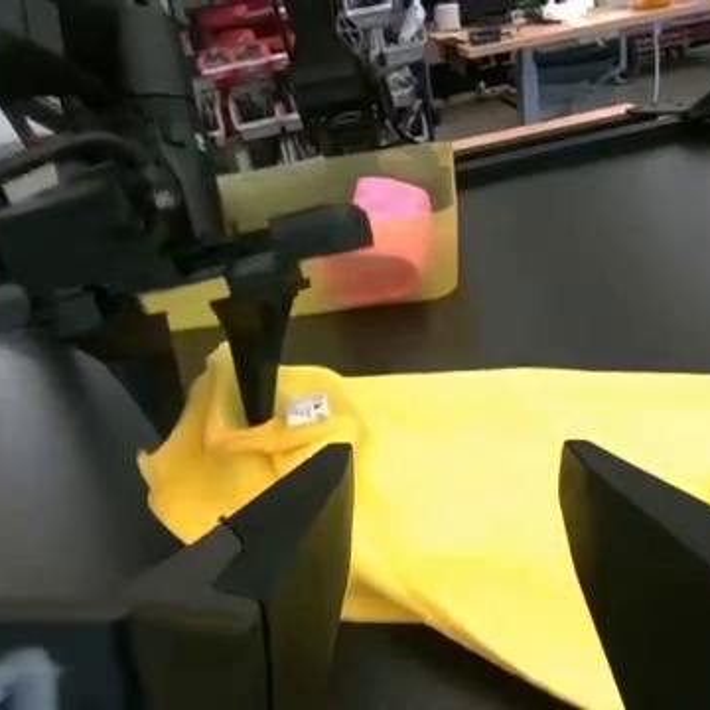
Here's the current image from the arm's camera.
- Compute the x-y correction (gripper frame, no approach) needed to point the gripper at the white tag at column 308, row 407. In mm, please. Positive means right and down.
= (-52, 77)
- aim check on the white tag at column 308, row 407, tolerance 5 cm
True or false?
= False.
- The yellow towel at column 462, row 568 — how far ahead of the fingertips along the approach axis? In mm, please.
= 111
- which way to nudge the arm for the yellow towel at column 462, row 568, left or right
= right
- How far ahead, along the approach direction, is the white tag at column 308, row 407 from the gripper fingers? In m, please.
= 0.191
